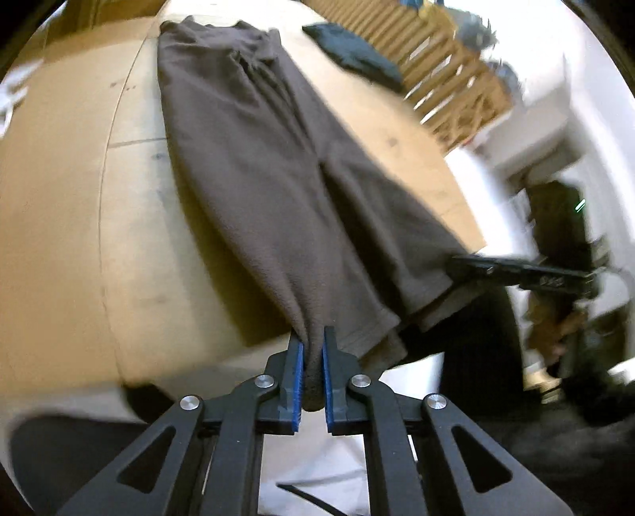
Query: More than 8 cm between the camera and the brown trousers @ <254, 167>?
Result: yes
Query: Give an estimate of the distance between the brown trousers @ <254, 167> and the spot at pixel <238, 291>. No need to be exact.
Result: Best guess: 10 cm.
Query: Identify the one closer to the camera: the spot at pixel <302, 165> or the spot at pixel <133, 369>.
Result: The nearer one is the spot at pixel <133, 369>.
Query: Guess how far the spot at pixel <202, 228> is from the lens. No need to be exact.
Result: Roughly 18 cm.
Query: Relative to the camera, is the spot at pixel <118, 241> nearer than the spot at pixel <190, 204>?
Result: yes
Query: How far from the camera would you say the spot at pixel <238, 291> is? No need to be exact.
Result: Somewhere near 18 cm.
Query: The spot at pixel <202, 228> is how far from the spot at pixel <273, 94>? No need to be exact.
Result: Roughly 17 cm in a straight line.
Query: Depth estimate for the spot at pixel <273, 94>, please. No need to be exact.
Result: Roughly 22 cm.
